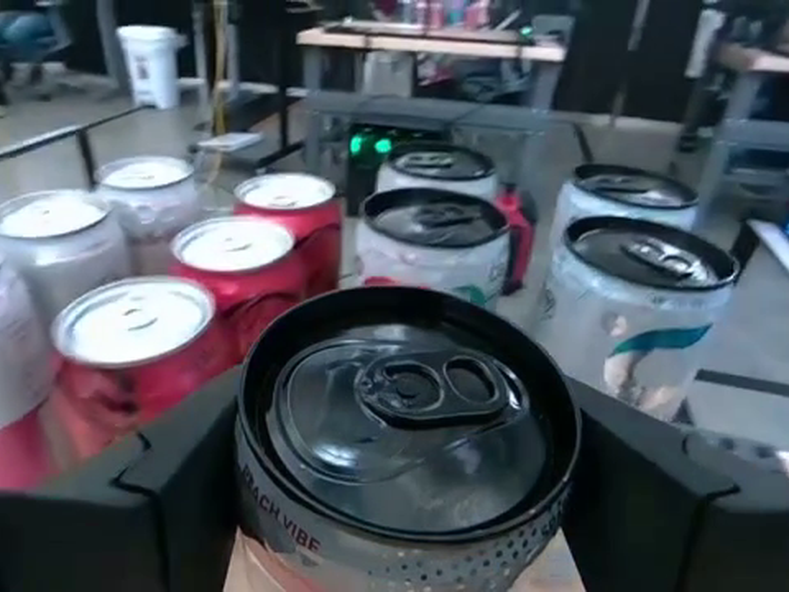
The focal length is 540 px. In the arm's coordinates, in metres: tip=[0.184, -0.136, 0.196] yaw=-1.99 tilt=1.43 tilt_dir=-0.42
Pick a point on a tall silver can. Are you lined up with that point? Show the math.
Tall silver can: pixel (403, 431)
Going straight down, the gripper lands at: (396, 388)
Gap right in the picture ≈ -0.001 m
Gap up in the picture ≈ -0.020 m
Picture right, in the arm's axes = (cos(yaw), sin(yaw)) = (cos(-1.99), sin(-1.99)) = (-0.407, -0.913)
Picture up, in the arm's axes = (-sin(yaw), cos(yaw)) = (0.913, -0.407)
Move = gap right × picture right + gap up × picture up = -0.001 × (-0.407, -0.913) + (-0.020) × (0.913, -0.407) = (-0.018, 0.009) m
New position = tip + move = (0.184, -0.136) + (-0.018, 0.009) = (0.166, -0.127) m
Length of the move = √((-0.018)² + 0.009²) = 0.02012 m
Lined up (within 0.02 m)? 0.02012 ≥ 0.02, so no
